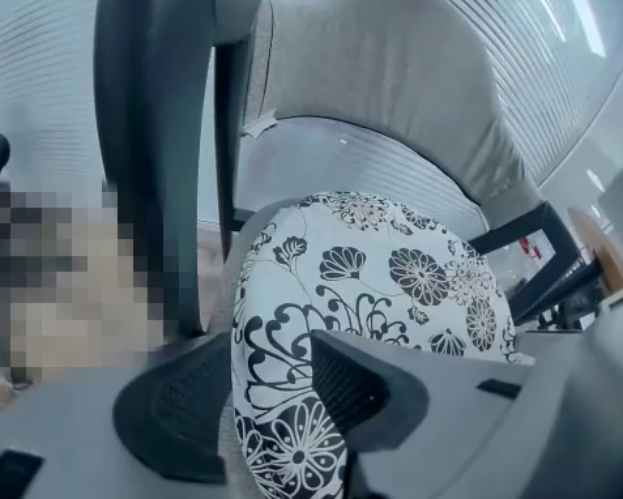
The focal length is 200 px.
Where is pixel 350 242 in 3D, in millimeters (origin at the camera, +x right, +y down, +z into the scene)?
(39, -7, 198)

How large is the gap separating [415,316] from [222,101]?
253 mm

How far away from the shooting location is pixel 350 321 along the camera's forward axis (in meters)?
0.15

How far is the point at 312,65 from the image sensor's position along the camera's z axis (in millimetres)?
161

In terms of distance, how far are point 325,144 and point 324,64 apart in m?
0.27

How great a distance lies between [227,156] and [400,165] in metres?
0.51

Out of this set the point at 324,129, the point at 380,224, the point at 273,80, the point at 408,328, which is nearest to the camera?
the point at 273,80

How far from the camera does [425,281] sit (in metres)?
0.23

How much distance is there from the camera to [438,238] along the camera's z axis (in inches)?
11.38

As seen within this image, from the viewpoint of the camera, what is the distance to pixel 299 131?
401 millimetres

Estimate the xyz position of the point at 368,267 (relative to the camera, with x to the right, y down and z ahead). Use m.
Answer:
(0.057, 0.018, 0.197)

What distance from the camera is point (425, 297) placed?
0.698 feet

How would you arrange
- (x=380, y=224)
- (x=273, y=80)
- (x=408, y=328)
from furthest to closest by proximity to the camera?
(x=380, y=224) > (x=408, y=328) > (x=273, y=80)

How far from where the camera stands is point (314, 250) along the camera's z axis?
166 millimetres

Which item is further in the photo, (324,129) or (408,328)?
(324,129)

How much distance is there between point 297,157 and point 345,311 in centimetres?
40.8

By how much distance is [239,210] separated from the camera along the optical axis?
0.818 feet

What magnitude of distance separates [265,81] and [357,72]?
0.15m

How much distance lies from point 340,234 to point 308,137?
0.33 metres

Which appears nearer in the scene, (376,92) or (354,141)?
(376,92)

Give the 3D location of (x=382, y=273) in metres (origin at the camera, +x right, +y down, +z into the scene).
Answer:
(0.072, 0.025, 0.203)

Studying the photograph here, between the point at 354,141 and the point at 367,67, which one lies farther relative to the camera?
the point at 354,141

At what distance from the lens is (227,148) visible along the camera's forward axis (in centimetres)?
14.0
